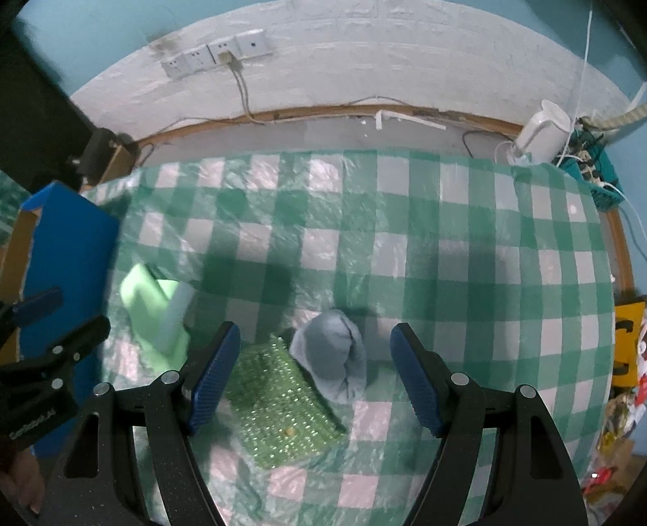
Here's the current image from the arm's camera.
Which is nearer in depth, the point at (x=371, y=209) or the point at (x=203, y=58)?
Answer: the point at (x=371, y=209)
Tell me the distance from the camera to the point at (x=433, y=419). In meters, please.
Answer: approximately 0.06 metres
Tell me how far into the scene the point at (x=156, y=256) sits, measured from the camera. In meters, please.
Answer: approximately 0.22 metres
